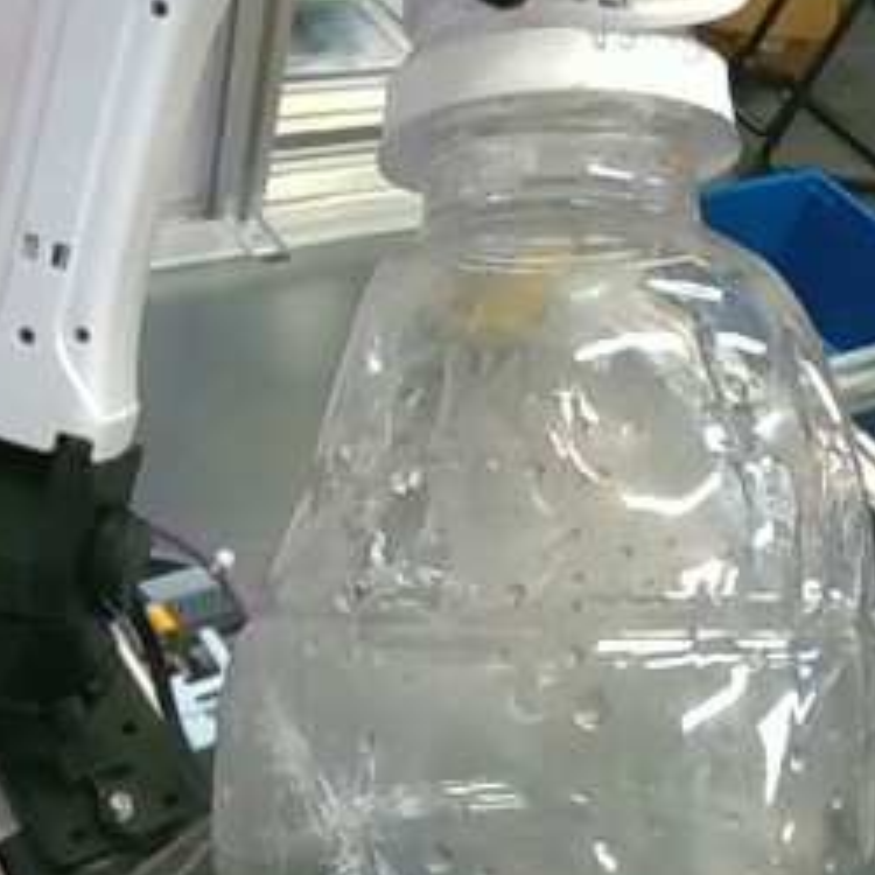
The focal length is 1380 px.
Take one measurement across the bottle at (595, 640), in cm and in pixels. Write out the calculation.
Actual span ≈ 5.2 cm
Edges: (243, 640), (873, 640)
Span in pixels = 873 - 243 = 630 px
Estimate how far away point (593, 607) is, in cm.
10.0
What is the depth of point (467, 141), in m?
0.112
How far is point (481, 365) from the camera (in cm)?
10.5
